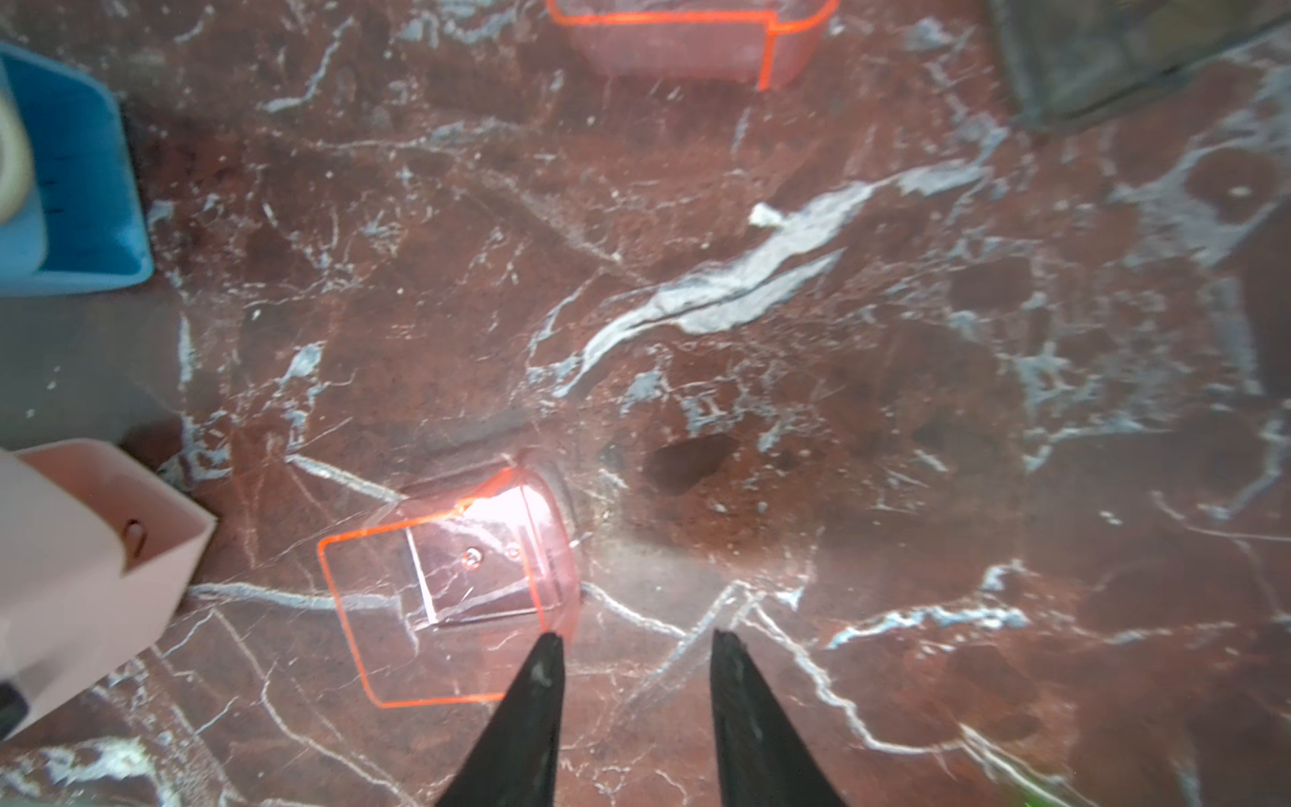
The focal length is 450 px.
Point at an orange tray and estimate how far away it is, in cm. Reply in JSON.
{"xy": [678, 40], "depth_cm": 12.1}
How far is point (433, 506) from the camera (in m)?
0.152
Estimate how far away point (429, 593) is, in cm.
15.8
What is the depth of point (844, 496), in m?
0.136
